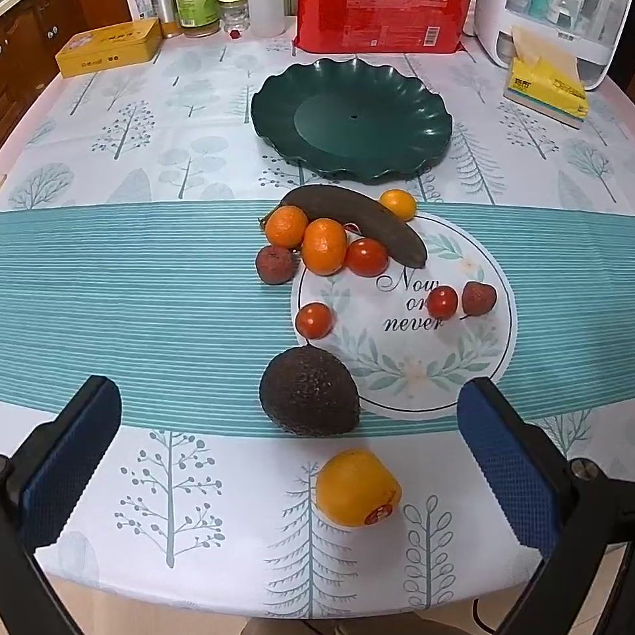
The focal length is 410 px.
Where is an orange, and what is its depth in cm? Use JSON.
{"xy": [358, 487], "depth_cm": 21.5}
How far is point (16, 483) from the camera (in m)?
0.060
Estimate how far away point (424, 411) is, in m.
0.284
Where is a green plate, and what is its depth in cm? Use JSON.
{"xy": [351, 121], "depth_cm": 46.7}
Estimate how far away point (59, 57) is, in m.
0.574
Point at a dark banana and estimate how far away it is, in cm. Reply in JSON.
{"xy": [357, 220], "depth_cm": 35.6}
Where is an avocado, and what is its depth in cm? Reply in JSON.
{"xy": [308, 400], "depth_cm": 24.4}
